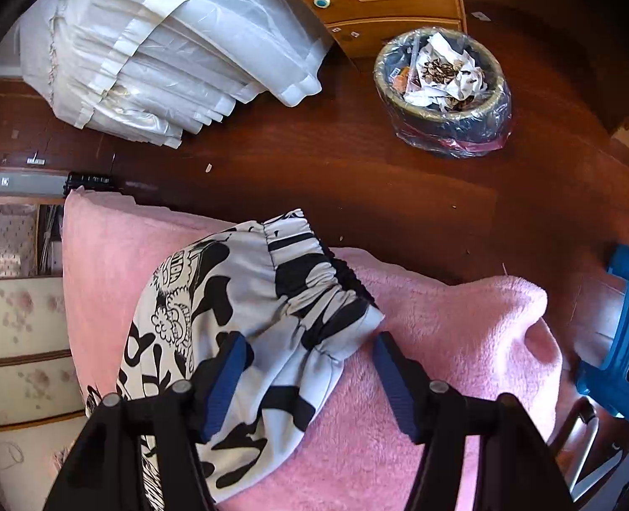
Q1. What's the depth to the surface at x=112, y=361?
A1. 28.7 cm

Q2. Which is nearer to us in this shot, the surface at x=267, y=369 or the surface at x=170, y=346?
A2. the surface at x=267, y=369

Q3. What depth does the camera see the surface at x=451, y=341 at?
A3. 10.0 cm

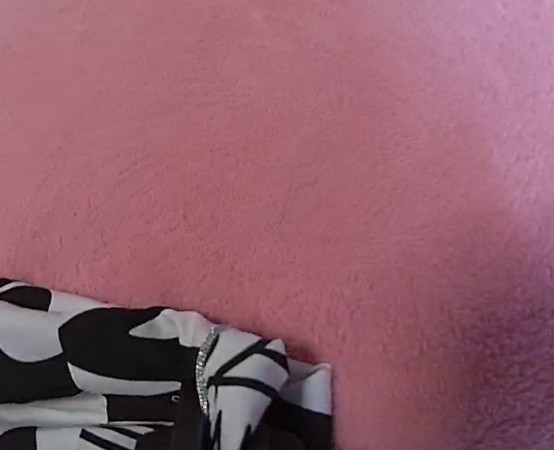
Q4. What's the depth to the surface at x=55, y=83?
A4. 15.0 cm

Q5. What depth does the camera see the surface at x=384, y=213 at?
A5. 9.8 cm

